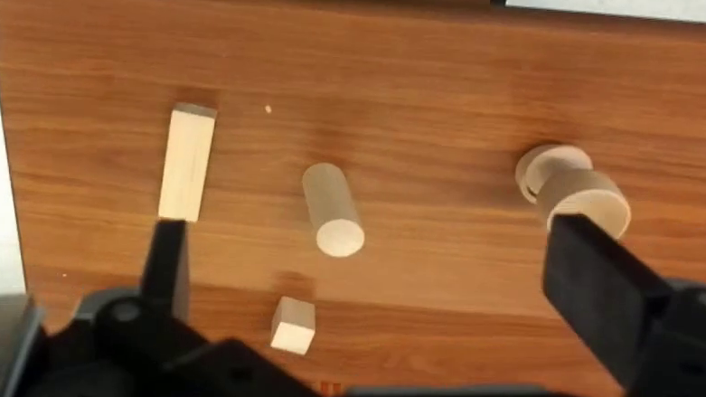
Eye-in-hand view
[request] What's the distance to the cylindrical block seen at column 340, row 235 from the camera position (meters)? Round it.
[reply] about 0.43 meters
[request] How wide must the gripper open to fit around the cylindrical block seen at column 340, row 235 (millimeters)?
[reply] about 30 millimeters
